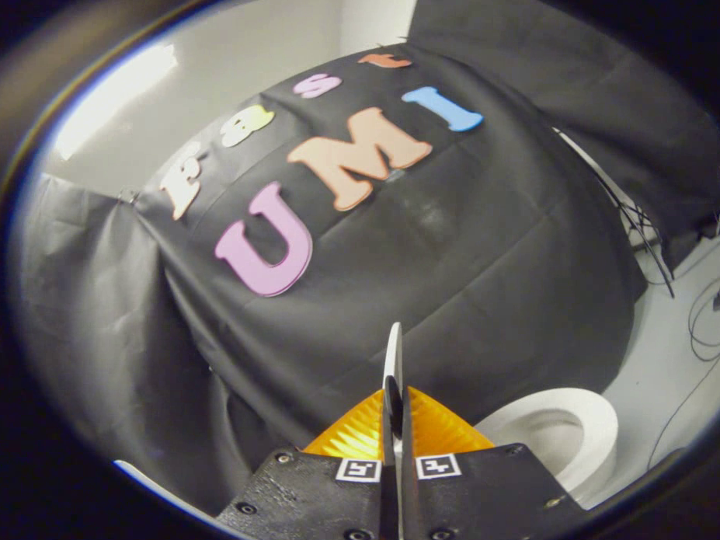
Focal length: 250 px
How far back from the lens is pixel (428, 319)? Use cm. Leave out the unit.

48.6

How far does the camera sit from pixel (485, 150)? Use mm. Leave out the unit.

512

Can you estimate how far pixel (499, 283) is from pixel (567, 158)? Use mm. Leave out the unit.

506

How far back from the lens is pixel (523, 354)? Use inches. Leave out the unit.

17.0

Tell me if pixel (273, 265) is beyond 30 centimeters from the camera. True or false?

true

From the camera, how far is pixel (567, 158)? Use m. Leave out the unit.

0.458

